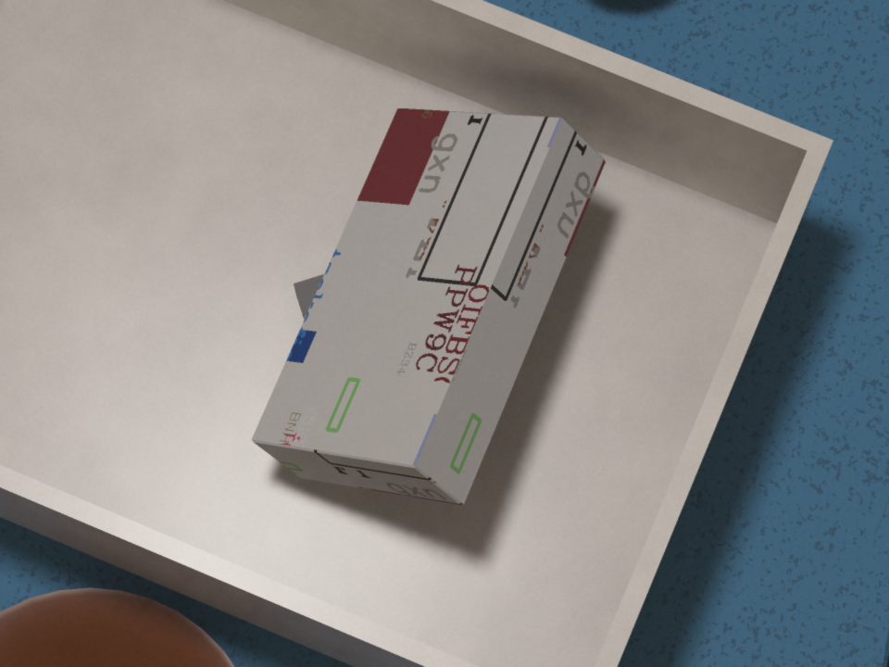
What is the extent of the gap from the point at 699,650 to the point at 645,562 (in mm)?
125

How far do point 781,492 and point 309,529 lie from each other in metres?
0.205

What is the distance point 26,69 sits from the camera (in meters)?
1.374

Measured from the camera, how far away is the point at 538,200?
1.263 meters

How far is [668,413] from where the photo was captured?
4.386 ft

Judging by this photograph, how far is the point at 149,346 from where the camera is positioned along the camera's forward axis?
134.5cm

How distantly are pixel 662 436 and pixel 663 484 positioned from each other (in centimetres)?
2.1

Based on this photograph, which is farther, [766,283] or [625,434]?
[625,434]

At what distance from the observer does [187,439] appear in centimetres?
133.6

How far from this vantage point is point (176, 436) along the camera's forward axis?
133.6cm

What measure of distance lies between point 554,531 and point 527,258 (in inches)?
5.25

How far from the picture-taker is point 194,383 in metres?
1.342

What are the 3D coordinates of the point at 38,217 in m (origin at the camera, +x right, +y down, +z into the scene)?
(-0.180, -0.051, 1.359)

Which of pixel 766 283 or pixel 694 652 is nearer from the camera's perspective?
pixel 766 283

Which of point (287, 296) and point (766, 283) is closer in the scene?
point (766, 283)

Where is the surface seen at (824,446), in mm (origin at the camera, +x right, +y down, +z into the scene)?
(165, 49, 1336)

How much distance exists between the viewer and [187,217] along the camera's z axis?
1.358 meters
